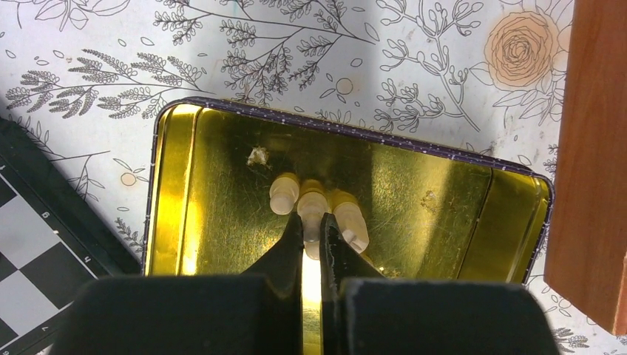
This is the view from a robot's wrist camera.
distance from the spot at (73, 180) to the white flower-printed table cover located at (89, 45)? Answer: About 7.6 centimeters.
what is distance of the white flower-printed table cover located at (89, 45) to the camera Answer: About 16.7 centimeters.
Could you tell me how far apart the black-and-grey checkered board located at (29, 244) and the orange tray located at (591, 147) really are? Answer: About 30.4 centimeters.
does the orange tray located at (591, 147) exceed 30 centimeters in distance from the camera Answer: No.
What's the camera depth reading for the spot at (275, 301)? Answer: About 4.1 centimeters.
